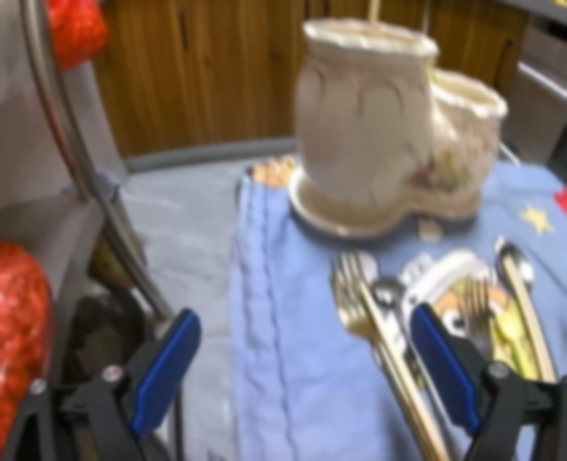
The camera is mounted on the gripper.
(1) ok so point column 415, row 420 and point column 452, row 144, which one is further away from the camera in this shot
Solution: point column 452, row 144
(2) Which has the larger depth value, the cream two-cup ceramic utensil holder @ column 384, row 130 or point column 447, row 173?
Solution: point column 447, row 173
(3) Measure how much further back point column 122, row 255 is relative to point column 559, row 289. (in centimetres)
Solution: 26.3 centimeters
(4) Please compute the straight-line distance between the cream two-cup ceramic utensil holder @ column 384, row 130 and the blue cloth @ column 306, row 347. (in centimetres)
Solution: 13.8 centimeters
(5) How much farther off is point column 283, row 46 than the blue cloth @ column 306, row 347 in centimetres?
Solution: 69.3 centimeters
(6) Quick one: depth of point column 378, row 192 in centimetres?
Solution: 19.3 centimeters
